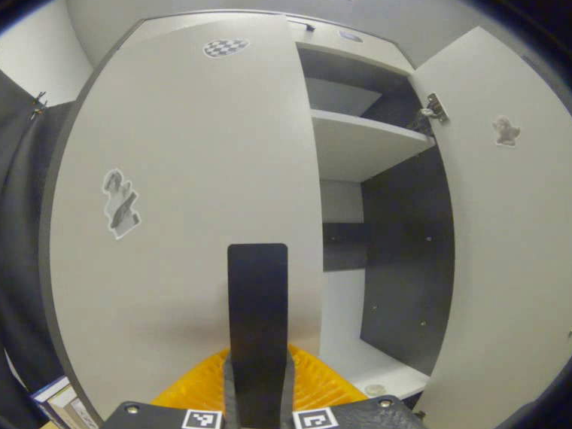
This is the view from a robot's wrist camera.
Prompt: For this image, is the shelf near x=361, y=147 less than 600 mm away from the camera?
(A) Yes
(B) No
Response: (A)

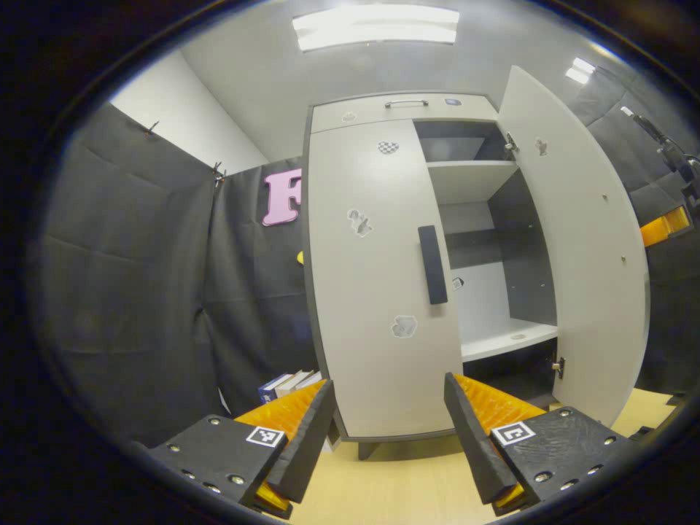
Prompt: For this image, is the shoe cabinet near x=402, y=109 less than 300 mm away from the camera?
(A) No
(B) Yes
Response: (A)

